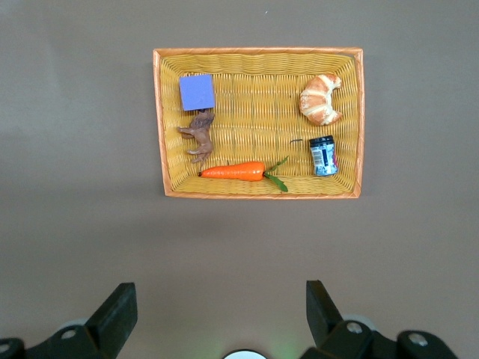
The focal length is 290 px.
Gripper aimed at the carrot at (251, 171), within 1 inch?
no
How much approach distance remains between the fingertips and the carrot at (251, 171) in inches? A rough figure will do. Tell me briefly.
The carrot at (251, 171): 17 inches.
